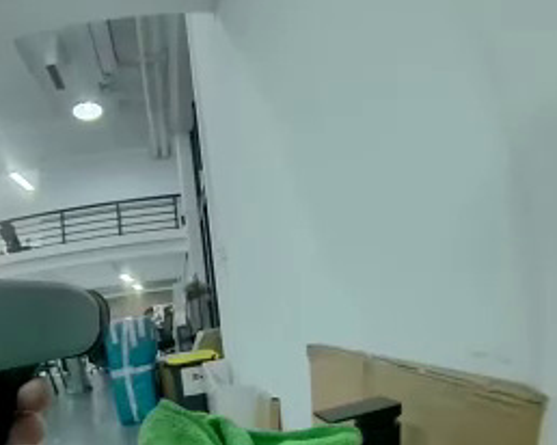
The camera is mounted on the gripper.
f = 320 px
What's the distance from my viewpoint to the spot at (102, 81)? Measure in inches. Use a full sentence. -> The spot at (102, 81) appears at a camera distance of 201.2 in.
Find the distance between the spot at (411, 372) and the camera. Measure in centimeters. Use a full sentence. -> In this image, the depth of the spot at (411, 372) is roughly 40.6 cm.
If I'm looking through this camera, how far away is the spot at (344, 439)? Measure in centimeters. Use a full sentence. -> Relative to the camera, the spot at (344, 439) sits at a depth of 10.0 cm.
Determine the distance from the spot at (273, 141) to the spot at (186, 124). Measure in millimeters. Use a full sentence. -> The Euclidean distance from the spot at (273, 141) to the spot at (186, 124) measures 5584 mm.
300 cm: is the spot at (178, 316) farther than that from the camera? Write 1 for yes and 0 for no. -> 1
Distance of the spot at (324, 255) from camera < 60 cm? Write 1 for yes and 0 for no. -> 0
